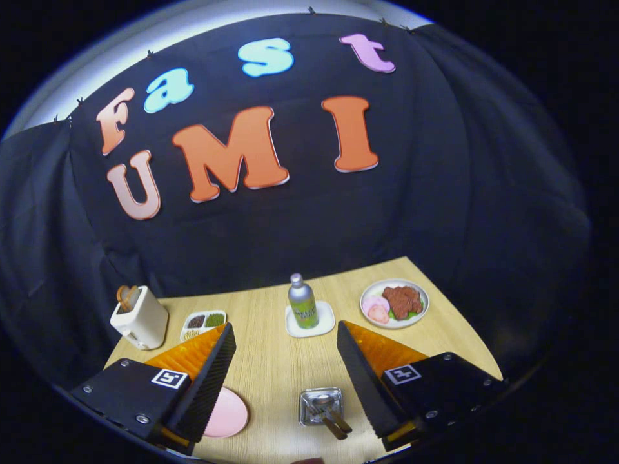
Between the wooden table seen at x=266, y=367 and the small compartment tray seen at x=203, y=322, the more distant from the lens is the small compartment tray.
Of the white toaster seen at x=138, y=316 and point x=331, y=389, the one farther from the camera is the white toaster seen at x=138, y=316.
Seen from the camera, the green-labelled bottle seen at x=303, y=301 lies at a depth of 471 mm.
The range from the camera to point x=270, y=276 is 847 mm.
From the viewpoint of this photo, point x=440, y=243 is 827 mm away.
Between point x=305, y=314 and point x=294, y=193, the more distant from the lens is point x=294, y=193.
Along the camera's viewing axis, point x=333, y=355 is 425 mm out.
